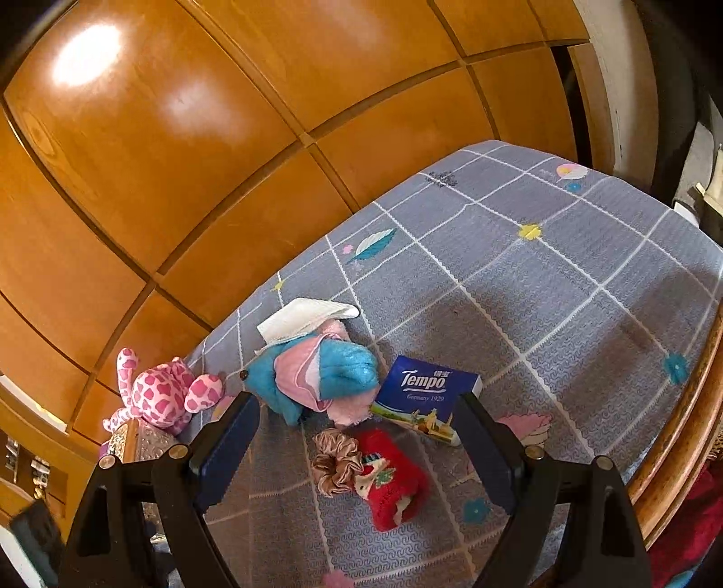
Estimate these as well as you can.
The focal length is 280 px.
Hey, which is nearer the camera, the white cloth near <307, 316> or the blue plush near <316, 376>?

blue plush

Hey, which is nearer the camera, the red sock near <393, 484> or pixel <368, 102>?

red sock near <393, 484>

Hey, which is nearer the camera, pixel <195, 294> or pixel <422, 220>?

pixel <422, 220>

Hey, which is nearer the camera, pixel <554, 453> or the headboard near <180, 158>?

pixel <554, 453>

